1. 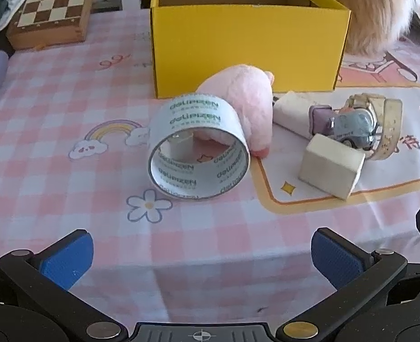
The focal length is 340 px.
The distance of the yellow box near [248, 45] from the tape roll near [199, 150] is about 14 centimetres.
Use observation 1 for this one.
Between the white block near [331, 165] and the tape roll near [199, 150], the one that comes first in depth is the white block.
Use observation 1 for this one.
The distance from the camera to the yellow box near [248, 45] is 36 centimetres.
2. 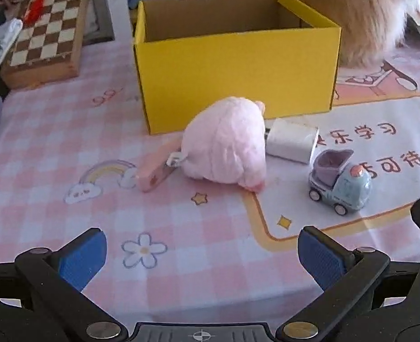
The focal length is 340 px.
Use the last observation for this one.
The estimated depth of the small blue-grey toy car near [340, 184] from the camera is 28 centimetres.
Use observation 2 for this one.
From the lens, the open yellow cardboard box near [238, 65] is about 35 centimetres away.
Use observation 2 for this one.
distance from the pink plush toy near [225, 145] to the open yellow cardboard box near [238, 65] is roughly 12 centimetres
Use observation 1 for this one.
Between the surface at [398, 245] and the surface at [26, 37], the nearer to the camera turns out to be the surface at [398, 245].
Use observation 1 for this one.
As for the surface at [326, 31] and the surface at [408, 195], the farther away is the surface at [326, 31].
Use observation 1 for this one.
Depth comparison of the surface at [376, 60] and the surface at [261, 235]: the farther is the surface at [376, 60].
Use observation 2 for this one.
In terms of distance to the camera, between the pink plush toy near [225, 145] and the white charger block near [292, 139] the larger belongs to the white charger block.
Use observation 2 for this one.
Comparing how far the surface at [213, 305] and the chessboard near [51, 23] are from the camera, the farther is the chessboard near [51, 23].
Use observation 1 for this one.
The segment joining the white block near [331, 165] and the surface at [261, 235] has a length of 8 centimetres.
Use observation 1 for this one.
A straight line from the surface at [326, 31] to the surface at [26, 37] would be 48 centimetres long.
